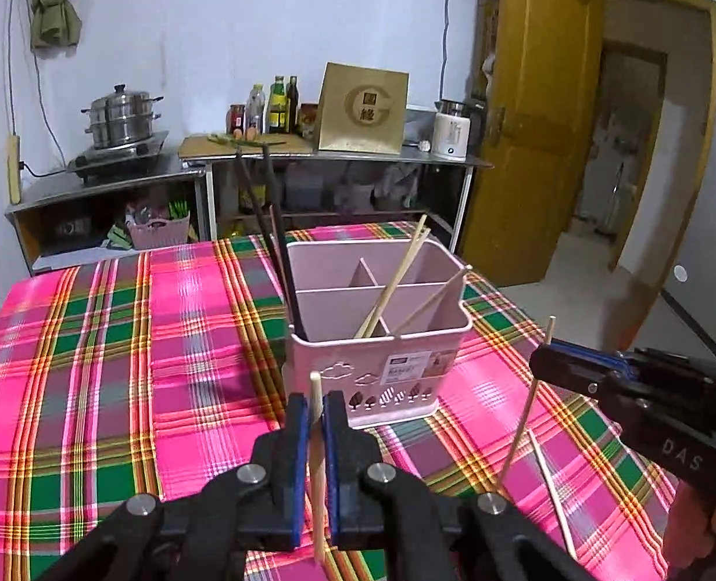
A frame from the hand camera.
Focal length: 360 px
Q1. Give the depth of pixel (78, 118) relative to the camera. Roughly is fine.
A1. 103 cm.

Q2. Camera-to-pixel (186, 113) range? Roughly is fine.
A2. 124 cm.

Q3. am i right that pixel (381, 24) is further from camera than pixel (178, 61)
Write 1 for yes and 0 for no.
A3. 1

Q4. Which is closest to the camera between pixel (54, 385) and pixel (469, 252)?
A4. Pixel (54, 385).

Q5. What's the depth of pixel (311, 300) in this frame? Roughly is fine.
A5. 27 cm.

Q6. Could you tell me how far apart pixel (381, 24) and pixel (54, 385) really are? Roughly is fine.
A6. 173 cm.

